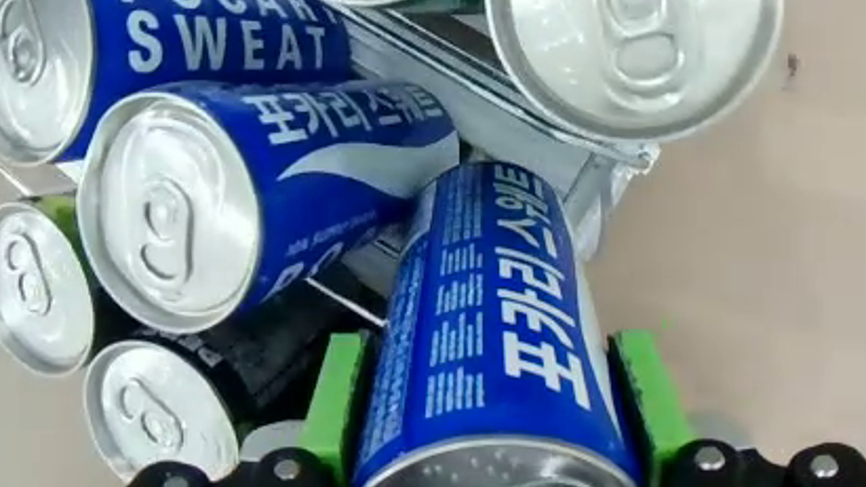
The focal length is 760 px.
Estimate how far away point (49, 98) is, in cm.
15.4
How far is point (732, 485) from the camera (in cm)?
9.6
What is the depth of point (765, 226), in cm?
27.1
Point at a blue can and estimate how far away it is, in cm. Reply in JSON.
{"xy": [224, 190], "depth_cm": 14.5}
